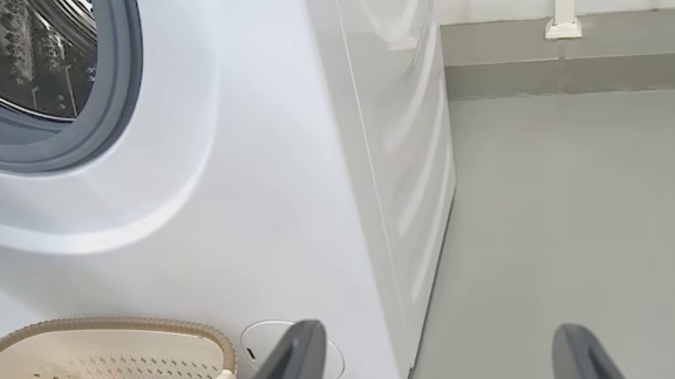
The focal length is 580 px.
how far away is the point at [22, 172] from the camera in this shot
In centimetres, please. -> The depth is 54.3cm.
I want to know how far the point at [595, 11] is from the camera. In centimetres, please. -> It's about 118.2cm away.
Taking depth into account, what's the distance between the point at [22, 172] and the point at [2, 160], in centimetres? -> approx 1.7cm
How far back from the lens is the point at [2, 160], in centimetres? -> Its depth is about 53.7cm.
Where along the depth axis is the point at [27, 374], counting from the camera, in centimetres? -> It's roughly 61.0cm from the lens.
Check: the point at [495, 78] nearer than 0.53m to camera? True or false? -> False.
